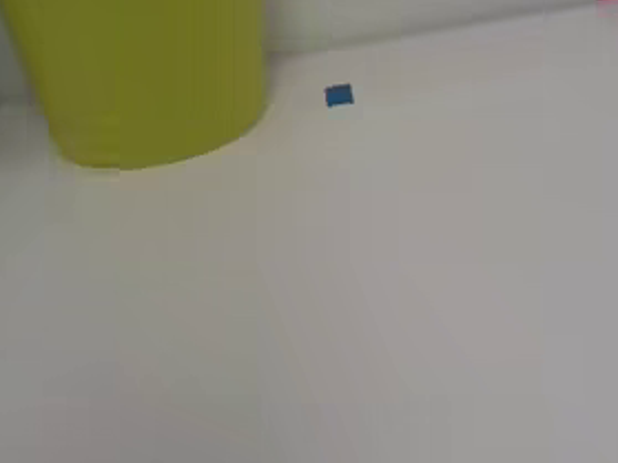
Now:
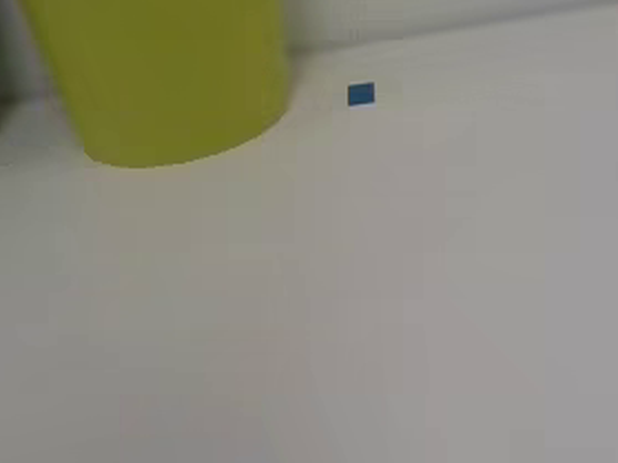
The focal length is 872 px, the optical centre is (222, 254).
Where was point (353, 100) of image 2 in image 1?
[331, 102]
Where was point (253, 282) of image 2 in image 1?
[246, 280]
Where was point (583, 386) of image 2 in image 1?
[588, 372]
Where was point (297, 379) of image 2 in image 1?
[300, 374]
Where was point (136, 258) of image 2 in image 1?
[123, 259]
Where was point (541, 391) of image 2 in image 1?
[546, 378]
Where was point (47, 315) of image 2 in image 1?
[36, 319]
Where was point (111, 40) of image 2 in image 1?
[92, 42]
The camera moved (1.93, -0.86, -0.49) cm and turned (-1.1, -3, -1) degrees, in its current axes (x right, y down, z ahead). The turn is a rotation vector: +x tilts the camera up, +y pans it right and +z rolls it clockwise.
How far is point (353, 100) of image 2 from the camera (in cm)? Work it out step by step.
Same point in image 1: (331, 102)
Lens distortion: small
With the camera's turn undone = (331, 102) rotated by (1.1, 3, 1) degrees = (381, 86)
Parallax in x = 381 - 353 = 28 px
Pixels from centre = 381 - 222 = 159 px
Depth = (focal length * move right - pixels from centre * move ahead) / parallax = (872 * 1.93 - 159 * (-0.49)) / 28 = (1682.96 - (-77.91)) / 28 = 1760.87 / 28 = 62.9 cm
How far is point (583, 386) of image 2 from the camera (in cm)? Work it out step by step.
Same point in image 1: (588, 372)
Lens distortion: small
With the camera's turn undone = (588, 372) rotated by (1.1, 3, 1) degrees = (640, 364)
Parallax in x = 640 - 583 = 57 px
Pixels from centre = 640 - 222 = 418 px
Depth = (focal length * move right - pixels from centre * move ahead) / parallax = (872 * 1.93 - 418 * (-0.49)) / 57 = (1682.96 - (-204.82)) / 57 = 1887.78 / 57 = 33.1 cm
